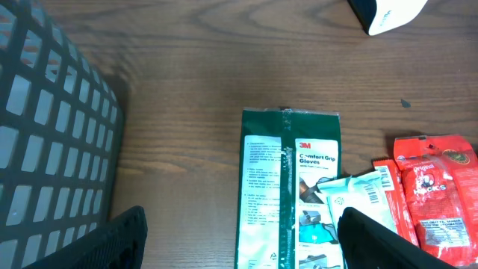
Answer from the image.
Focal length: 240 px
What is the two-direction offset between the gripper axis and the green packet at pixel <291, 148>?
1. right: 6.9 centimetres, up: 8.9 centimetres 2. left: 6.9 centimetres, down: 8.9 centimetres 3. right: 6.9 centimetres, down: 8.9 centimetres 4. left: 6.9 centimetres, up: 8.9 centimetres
3
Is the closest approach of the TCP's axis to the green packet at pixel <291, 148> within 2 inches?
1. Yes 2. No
2
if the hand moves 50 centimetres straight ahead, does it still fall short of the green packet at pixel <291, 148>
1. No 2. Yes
1
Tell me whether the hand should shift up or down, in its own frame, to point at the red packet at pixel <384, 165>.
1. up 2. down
2
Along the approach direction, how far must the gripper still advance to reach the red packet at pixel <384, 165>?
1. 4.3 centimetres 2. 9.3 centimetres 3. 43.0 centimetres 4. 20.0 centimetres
4
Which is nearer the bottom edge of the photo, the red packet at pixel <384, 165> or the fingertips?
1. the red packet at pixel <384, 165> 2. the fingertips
2
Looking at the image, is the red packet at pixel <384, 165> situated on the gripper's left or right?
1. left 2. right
2
